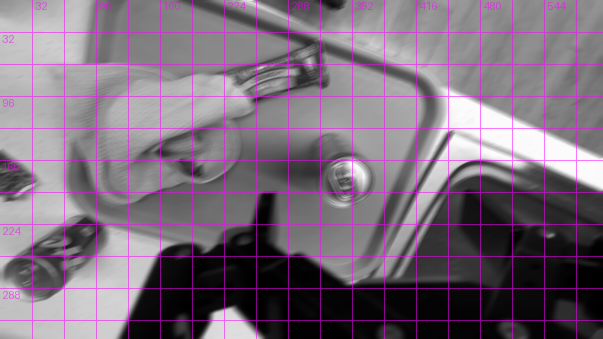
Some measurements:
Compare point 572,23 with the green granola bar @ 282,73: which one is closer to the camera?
the green granola bar @ 282,73
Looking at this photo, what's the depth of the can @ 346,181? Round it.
0.34 meters
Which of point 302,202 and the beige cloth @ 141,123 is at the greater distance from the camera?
point 302,202
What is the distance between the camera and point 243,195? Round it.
0.45 meters
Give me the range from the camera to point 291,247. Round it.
0.48 meters
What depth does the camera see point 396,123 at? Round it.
0.43 meters
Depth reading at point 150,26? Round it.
0.38 meters
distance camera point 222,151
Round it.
0.43 meters
